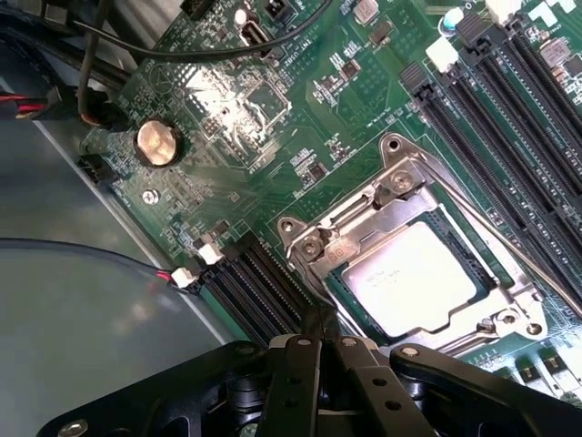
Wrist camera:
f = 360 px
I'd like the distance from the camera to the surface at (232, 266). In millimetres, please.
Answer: 172
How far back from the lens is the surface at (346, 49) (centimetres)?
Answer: 13.5
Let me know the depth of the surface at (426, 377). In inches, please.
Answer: 3.8
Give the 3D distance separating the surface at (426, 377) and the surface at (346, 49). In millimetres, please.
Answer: 115
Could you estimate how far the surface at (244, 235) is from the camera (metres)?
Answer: 0.162
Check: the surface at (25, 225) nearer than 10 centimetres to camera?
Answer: no
